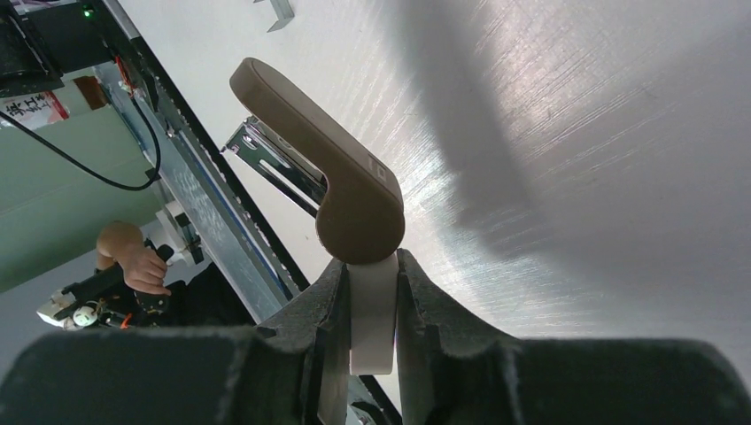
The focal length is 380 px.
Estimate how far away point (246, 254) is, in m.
0.494
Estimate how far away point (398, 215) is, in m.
0.111
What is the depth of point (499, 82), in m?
0.097
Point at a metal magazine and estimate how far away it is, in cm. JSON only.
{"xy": [282, 165], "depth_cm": 11.4}
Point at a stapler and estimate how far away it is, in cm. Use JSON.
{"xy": [329, 154], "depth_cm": 10.5}
